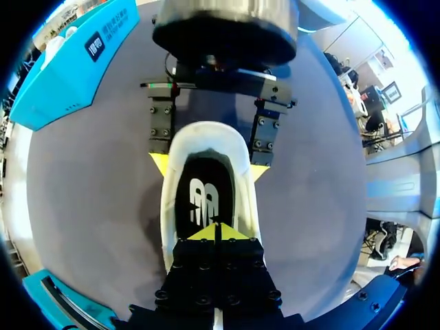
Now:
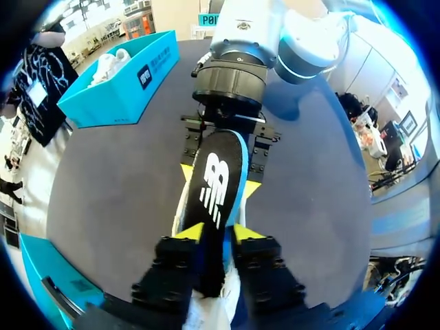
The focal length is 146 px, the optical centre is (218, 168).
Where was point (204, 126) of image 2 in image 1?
[177, 91]
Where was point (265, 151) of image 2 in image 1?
[274, 122]
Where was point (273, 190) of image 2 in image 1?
[273, 164]
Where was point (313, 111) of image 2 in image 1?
[303, 68]
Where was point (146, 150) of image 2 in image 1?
[106, 136]
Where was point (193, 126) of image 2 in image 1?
[160, 93]
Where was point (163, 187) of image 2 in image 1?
[135, 181]
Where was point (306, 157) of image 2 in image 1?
[303, 120]
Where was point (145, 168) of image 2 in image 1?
[109, 161]
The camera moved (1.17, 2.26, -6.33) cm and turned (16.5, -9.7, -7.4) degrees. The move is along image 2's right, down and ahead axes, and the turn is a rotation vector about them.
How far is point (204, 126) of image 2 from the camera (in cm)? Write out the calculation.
In image 1: (177, 91)
Lens distortion: too large to triangulate
Depth: about 19.6 cm
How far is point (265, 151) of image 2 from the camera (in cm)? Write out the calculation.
In image 1: (274, 122)
Lens distortion: small
Without the rotation = (274, 122) rotated by (-16.5, 9.7, 7.4) degrees = (305, 173)
Parallax in x = 305 - 265 = 40 px
Pixels from centre = 305 - 218 = 87 px
Depth = (focal length * move right - pixels from centre * move ahead) / parallax = (146 * 1.17 - 87 * (-6.33)) / 40 = (170.82 - (-550.71)) / 40 = 721.53 / 40 = 18.0 cm
